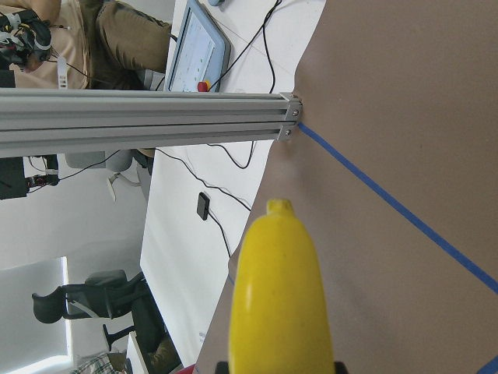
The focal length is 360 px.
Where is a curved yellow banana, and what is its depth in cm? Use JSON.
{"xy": [278, 325], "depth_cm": 13.0}
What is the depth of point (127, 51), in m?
1.259
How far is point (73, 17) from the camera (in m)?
1.311
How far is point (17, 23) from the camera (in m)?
0.939
